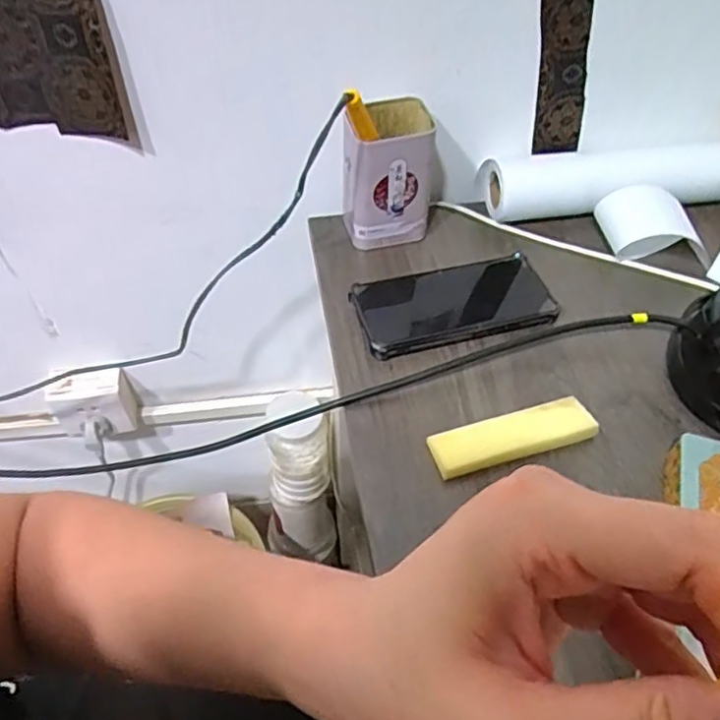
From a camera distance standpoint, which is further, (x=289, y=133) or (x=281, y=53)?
(x=289, y=133)

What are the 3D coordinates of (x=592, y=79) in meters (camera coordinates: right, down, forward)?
(0.215, -0.260, 0.601)

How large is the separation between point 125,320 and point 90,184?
17.7 centimetres

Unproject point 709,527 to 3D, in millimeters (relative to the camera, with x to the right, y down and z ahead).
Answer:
(75, 36, 140)

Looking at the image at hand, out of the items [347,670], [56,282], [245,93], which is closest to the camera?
[347,670]

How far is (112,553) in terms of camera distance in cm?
27.9

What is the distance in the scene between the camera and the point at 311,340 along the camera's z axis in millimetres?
814

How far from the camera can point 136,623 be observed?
0.259 m

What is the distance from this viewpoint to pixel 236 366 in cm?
83.0

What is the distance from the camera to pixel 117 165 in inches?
23.58

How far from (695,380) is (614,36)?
12.34 inches

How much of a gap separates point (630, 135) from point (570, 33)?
13.8 cm

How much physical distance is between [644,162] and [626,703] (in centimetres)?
60.2

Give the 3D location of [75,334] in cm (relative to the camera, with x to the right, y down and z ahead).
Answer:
(-33.0, -2.9, 75.2)

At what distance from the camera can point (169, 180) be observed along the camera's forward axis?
0.629 meters

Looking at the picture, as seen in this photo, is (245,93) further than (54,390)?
No

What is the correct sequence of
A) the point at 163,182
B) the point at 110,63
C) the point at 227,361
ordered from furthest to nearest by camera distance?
the point at 227,361 > the point at 163,182 > the point at 110,63

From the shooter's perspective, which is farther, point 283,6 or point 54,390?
point 54,390

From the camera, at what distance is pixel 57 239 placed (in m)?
0.661

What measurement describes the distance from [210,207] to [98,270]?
14.8 cm

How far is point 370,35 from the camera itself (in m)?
0.639

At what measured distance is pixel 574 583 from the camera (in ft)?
0.515

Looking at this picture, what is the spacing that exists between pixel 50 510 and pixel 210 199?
1.358ft
